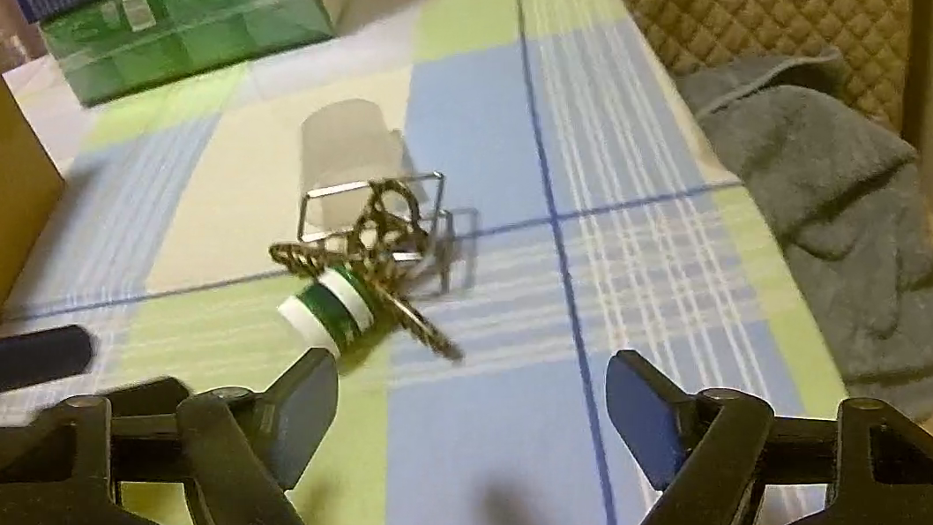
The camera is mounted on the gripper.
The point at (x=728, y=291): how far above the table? 0.0 centimetres
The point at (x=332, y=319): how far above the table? 2.4 centimetres
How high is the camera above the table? 21.0 centimetres
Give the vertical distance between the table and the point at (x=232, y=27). 3.6 centimetres
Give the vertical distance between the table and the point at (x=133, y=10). 7.7 centimetres
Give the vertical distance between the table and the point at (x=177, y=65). 1.7 centimetres
